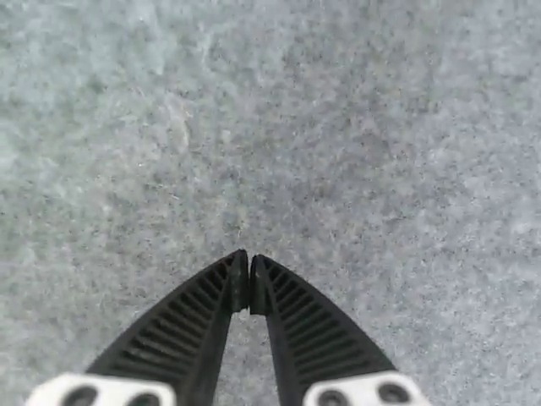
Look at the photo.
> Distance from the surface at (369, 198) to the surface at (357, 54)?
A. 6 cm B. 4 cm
A
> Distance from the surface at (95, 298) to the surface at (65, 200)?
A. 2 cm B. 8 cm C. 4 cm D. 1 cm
C
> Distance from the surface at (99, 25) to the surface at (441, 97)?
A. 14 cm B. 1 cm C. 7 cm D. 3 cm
A
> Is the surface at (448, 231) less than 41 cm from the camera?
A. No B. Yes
B
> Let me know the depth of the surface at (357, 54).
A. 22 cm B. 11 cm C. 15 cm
C
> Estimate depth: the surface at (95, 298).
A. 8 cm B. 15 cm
B
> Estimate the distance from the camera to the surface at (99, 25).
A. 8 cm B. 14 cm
B
